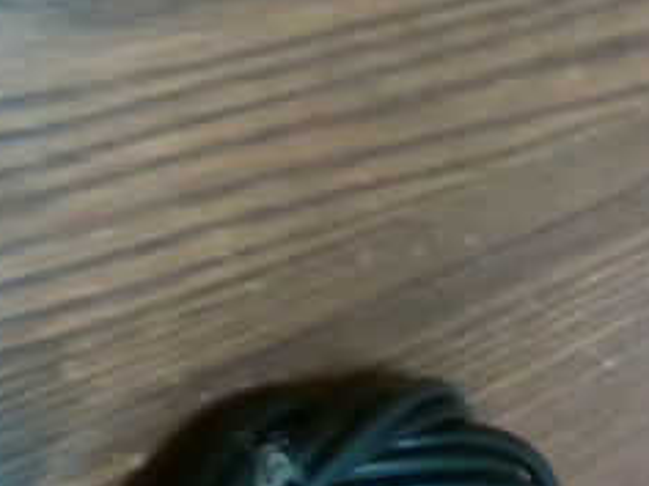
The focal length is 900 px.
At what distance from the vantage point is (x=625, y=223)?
0.215 meters

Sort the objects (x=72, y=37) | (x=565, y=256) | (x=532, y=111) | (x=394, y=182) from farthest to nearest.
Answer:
(x=565, y=256)
(x=532, y=111)
(x=394, y=182)
(x=72, y=37)

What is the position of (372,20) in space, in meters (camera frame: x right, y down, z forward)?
(0.007, -0.036, 0.148)

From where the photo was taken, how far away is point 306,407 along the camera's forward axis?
16.0 cm

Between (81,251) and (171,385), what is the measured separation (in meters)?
0.030

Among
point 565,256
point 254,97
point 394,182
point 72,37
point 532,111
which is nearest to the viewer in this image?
point 72,37

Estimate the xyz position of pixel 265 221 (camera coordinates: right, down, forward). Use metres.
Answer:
(-0.010, -0.004, 0.145)

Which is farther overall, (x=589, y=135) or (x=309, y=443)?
(x=589, y=135)

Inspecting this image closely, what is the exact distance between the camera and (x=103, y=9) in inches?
4.53

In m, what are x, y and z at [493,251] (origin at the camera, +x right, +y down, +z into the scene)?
(0.032, 0.002, 0.187)

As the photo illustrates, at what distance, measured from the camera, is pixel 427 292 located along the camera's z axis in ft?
0.581

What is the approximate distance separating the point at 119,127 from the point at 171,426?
5.1 cm

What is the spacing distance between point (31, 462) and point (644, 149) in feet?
0.488

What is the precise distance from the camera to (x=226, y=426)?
0.151 m

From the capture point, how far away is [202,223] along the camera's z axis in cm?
13.7

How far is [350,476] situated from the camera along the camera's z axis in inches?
6.21

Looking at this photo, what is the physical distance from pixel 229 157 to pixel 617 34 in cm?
9.5

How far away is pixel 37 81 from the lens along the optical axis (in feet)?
0.365

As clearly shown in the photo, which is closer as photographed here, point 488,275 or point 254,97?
point 254,97

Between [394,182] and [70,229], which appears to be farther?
[394,182]

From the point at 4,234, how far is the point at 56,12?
0.030 meters

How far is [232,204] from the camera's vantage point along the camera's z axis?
0.139 meters

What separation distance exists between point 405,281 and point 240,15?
63 millimetres
